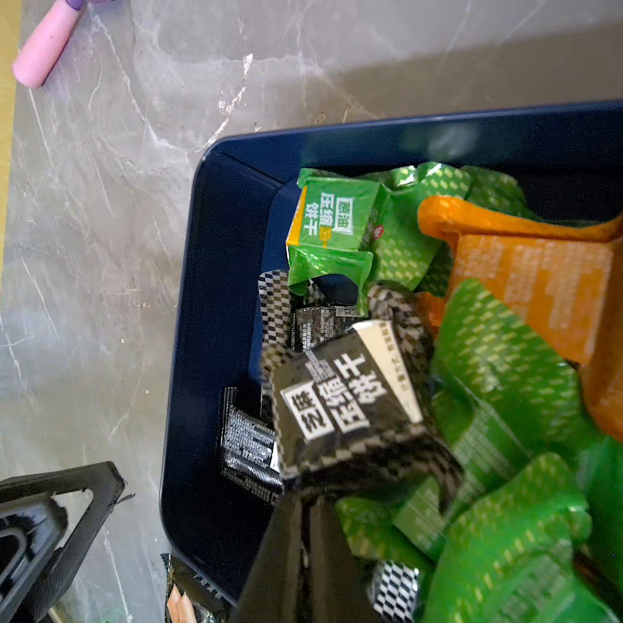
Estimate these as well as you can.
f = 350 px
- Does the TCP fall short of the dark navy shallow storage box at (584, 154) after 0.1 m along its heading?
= nope
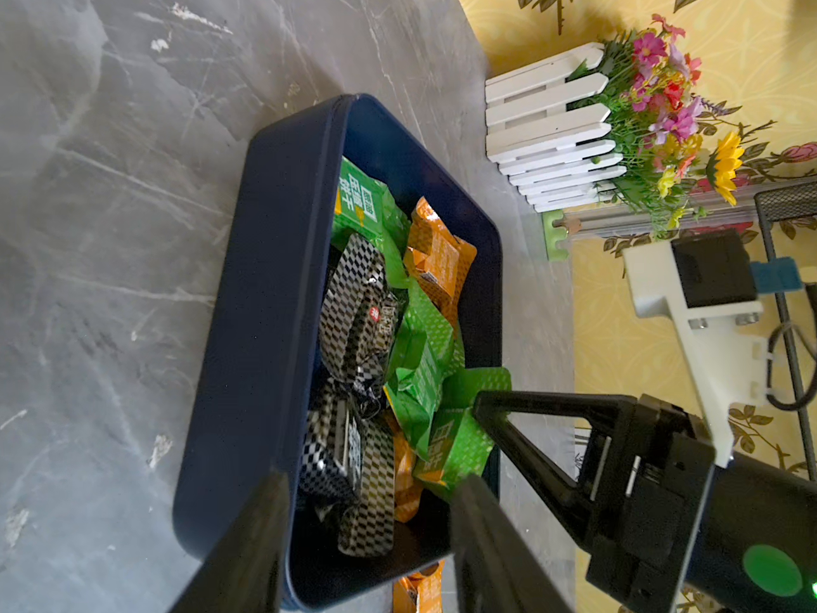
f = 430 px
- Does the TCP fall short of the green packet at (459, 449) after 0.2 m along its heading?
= nope
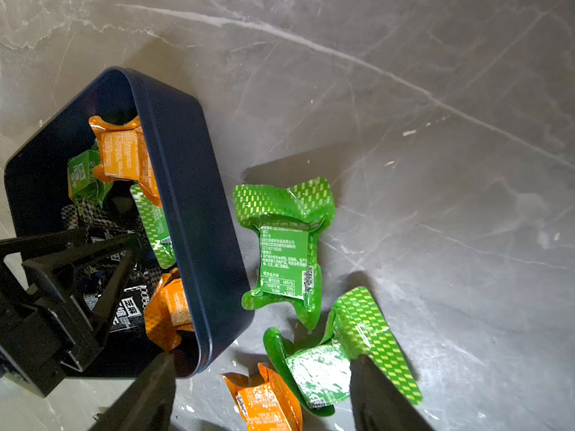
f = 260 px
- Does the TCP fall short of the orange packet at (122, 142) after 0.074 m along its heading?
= yep
